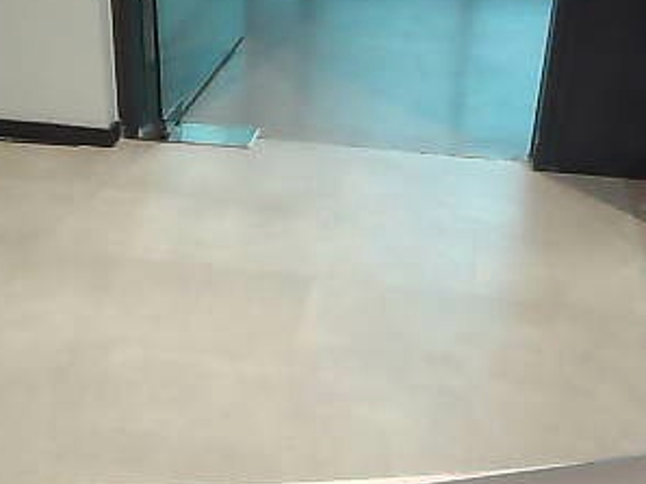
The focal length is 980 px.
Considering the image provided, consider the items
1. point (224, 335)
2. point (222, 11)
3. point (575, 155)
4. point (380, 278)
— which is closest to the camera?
point (224, 335)

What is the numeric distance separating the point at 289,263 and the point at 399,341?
0.338 meters

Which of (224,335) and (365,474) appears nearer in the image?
(365,474)

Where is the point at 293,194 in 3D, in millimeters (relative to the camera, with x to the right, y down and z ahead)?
(-68, -111, 2293)

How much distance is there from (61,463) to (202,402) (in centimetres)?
25.1

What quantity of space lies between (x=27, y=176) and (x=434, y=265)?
1.018 m

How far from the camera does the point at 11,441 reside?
148.5cm

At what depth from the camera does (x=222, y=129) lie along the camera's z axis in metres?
2.637

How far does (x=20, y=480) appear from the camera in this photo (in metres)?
1.414

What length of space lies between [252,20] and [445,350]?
200.6cm

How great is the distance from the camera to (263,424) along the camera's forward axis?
1.551m

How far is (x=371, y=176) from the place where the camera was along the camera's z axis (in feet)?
7.850

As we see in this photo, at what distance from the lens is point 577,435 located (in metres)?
1.568

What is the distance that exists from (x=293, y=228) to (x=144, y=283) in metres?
0.378

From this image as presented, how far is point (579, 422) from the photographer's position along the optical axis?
1.595 metres

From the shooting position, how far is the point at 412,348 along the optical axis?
1754mm

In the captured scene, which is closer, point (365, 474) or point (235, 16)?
point (365, 474)

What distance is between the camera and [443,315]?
1853mm

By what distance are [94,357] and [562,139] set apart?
1287 mm

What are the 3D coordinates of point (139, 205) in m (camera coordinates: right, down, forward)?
(-0.419, -0.084, 2.223)

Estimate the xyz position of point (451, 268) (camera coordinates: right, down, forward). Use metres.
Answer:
(0.258, 0.052, 2.013)

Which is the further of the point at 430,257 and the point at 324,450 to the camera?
the point at 430,257

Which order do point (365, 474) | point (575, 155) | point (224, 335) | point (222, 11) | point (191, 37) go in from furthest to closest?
point (222, 11), point (191, 37), point (575, 155), point (224, 335), point (365, 474)
